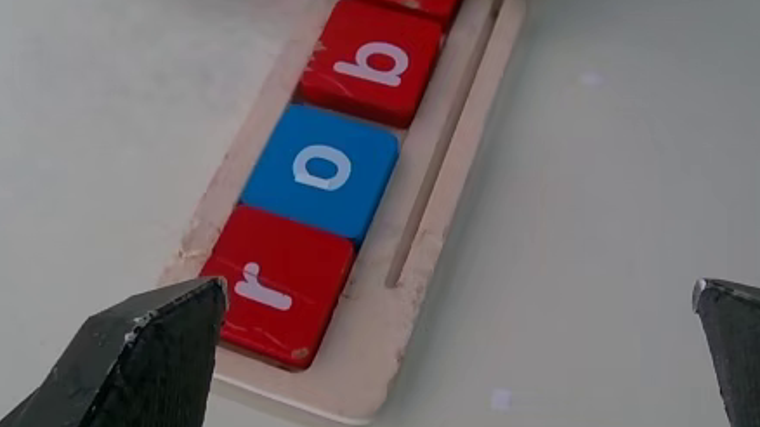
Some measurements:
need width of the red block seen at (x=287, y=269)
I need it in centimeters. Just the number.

3.2

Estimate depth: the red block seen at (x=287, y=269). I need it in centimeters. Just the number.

16.0

